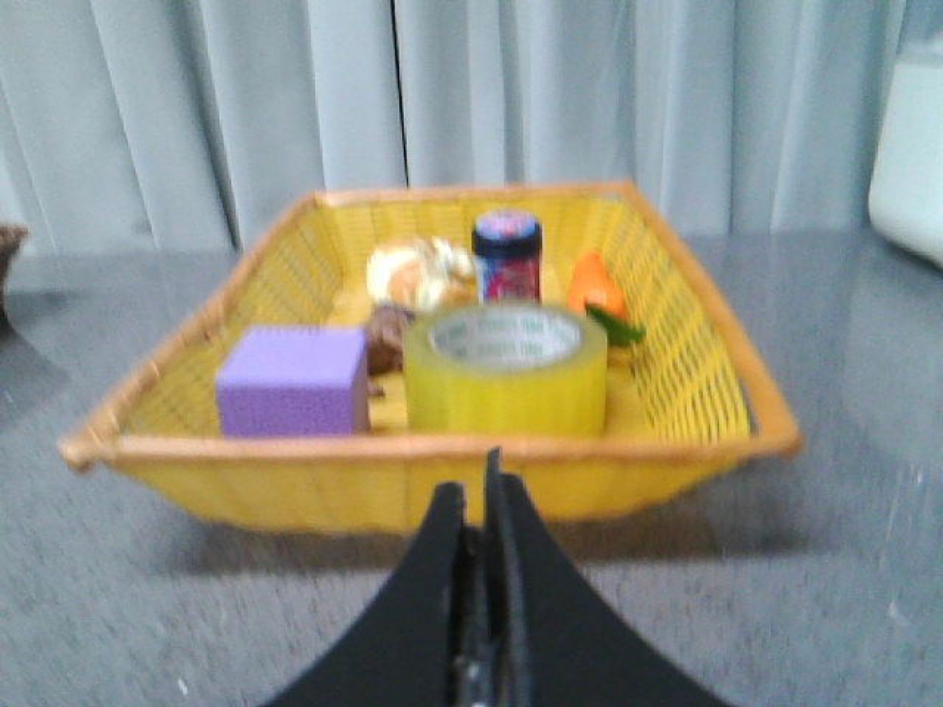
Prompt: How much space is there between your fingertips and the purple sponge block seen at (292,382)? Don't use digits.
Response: Twenty-two centimetres.

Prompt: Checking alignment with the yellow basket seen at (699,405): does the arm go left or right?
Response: Right.

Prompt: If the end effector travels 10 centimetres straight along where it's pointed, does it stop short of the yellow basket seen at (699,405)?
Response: Yes.

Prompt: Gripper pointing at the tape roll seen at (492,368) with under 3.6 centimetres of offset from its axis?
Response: No.

